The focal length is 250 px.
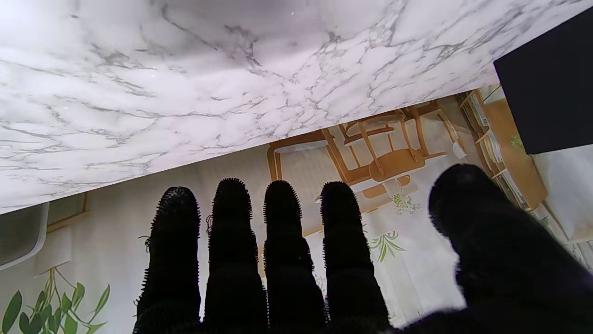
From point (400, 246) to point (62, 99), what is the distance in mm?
579

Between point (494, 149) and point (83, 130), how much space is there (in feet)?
3.173

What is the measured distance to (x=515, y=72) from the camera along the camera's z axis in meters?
0.341

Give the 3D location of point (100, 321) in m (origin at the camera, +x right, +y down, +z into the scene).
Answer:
(-0.285, 0.228, 0.376)

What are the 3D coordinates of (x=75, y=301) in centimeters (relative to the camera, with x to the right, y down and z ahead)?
(-32.9, 20.2, 38.2)

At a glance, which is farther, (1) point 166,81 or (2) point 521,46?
(2) point 521,46

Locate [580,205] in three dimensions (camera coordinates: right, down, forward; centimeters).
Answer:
(94.9, 11.5, 80.6)

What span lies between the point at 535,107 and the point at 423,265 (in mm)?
364

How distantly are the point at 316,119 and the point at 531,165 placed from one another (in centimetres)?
83.0

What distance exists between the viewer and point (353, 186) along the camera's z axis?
551 millimetres

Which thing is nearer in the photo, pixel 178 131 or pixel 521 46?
pixel 178 131

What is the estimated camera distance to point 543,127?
0.331m

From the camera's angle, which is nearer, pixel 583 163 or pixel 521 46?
pixel 521 46

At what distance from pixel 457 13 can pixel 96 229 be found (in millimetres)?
555

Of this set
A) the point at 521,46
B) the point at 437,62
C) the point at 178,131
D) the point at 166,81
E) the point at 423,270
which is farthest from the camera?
the point at 423,270

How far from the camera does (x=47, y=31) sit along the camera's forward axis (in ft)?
0.320

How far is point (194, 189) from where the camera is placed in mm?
460

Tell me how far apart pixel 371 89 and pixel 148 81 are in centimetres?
25.4

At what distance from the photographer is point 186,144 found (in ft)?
0.987

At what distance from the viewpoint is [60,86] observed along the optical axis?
5.18 inches

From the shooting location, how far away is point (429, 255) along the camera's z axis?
561 millimetres

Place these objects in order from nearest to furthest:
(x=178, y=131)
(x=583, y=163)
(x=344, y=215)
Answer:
(x=344, y=215), (x=178, y=131), (x=583, y=163)

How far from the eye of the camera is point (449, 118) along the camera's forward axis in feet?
2.327
